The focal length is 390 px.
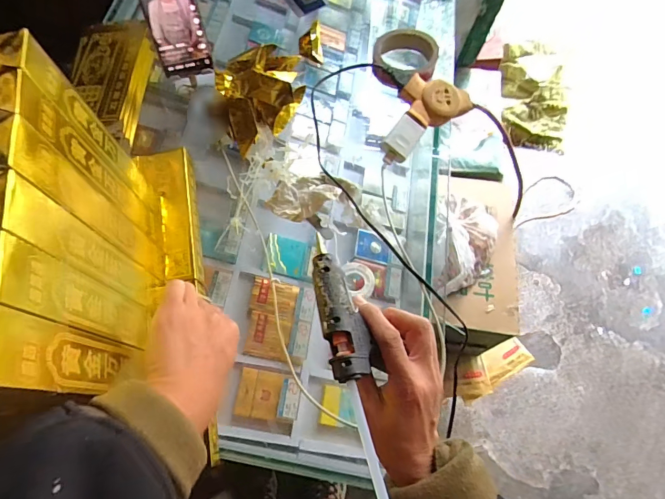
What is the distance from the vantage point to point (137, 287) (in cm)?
35.0

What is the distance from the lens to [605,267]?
4.422 ft

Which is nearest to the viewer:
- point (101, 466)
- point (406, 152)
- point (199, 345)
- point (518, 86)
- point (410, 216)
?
point (101, 466)

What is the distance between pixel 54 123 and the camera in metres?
0.287

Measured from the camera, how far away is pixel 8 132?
237 mm

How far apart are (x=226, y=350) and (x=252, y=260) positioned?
0.311m

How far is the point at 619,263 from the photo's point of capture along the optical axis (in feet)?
4.473

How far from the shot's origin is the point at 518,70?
1.431m

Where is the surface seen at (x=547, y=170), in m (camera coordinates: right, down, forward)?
(0.834, -0.308, 1.570)

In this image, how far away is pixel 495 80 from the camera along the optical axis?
0.898 metres

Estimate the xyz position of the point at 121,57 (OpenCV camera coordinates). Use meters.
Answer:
(-0.330, -0.301, 0.591)

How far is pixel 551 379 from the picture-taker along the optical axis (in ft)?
4.037

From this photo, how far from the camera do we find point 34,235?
237mm

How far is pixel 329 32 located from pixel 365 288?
2.097 feet

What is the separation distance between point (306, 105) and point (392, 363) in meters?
0.613

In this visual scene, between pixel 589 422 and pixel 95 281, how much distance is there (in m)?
1.371

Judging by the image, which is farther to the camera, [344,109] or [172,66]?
[344,109]

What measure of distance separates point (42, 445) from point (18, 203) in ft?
0.465

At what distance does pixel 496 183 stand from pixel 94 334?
30.09 inches

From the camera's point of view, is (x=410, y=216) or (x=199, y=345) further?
(x=410, y=216)

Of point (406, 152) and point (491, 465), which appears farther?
point (491, 465)

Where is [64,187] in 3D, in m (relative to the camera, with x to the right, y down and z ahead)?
(-0.202, -0.047, 0.282)

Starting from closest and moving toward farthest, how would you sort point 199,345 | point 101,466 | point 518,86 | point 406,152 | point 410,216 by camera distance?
1. point 101,466
2. point 199,345
3. point 406,152
4. point 410,216
5. point 518,86
